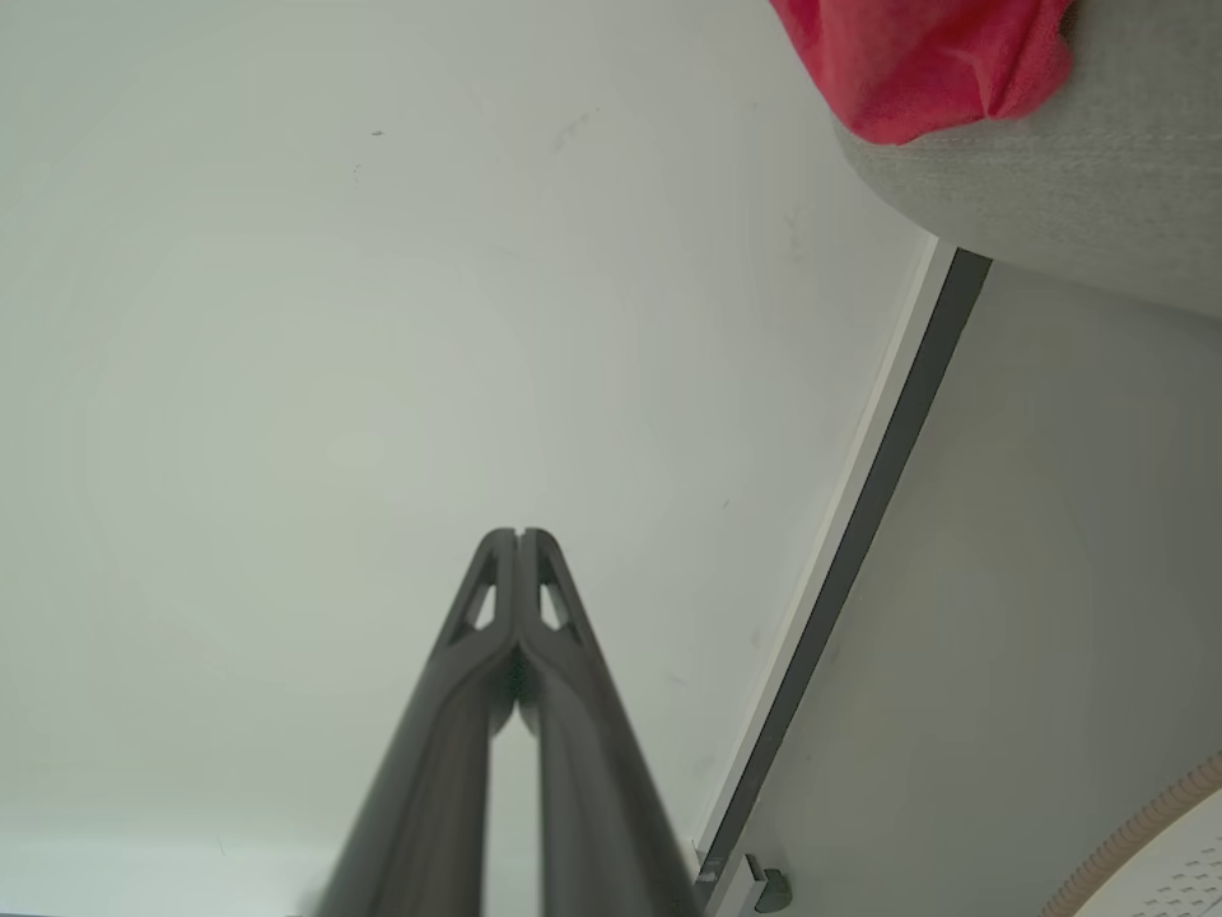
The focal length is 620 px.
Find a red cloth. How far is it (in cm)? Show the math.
Location: (927, 65)
Edge pixels: (810, 71), (1068, 71)
Apparent size = 1068 − 810 = 258 px
Real size ≈ 7.8 cm
Distance from the camera = focal length × real size / apparent size = 620 × 7.8 / 258 = 18.7 cm
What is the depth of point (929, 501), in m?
0.673
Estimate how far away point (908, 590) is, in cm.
69.5
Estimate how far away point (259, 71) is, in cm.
49.0
